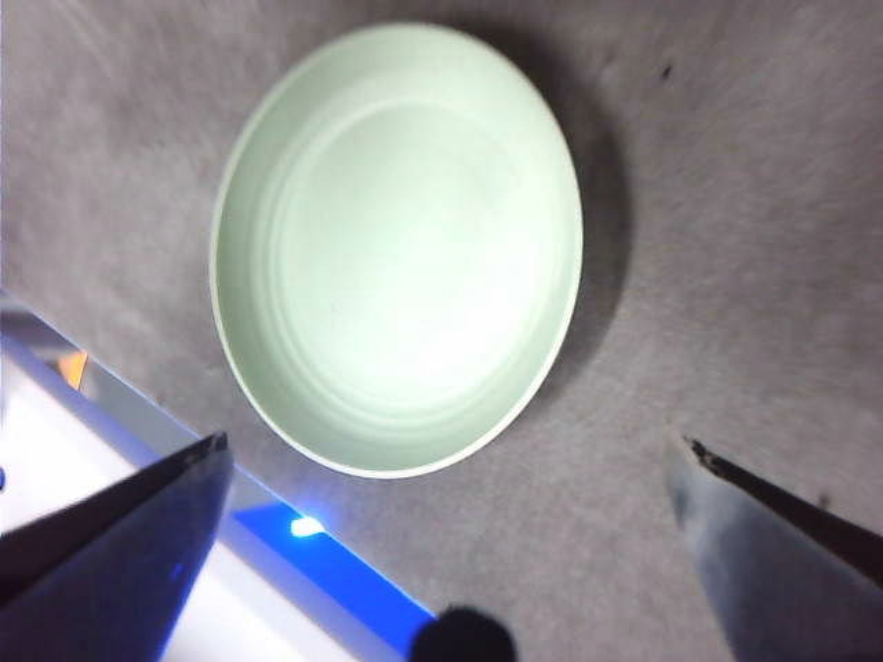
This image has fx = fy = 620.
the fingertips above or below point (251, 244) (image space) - below
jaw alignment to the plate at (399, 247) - 2.4 cm to the left / 0.4 cm up
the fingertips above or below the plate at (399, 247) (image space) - below
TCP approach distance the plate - 16.7 cm
